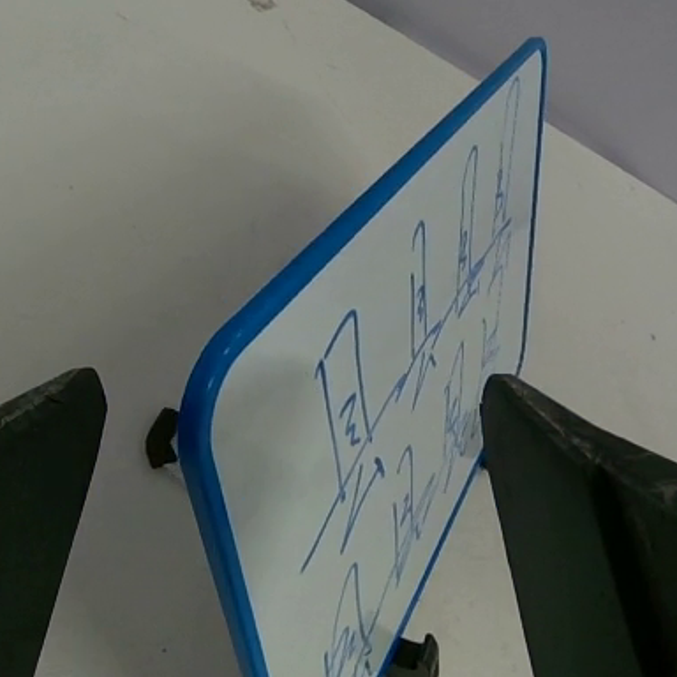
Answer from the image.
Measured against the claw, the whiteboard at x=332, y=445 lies right.
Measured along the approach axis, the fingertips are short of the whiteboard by 0.016 m.
